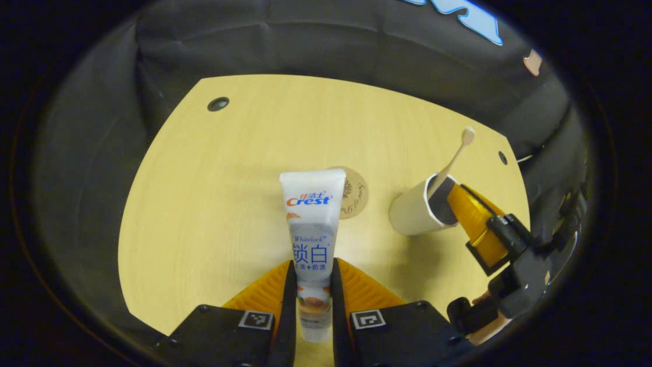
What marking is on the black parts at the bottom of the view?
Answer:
They have square black-and-white tags on them.
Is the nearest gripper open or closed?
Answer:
It is closed around an object.
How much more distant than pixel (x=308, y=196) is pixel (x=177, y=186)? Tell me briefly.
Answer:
Close to 16.5 centimetres.
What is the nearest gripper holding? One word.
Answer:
Toothpaste
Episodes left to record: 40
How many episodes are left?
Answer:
There are 40 episodes left to record.
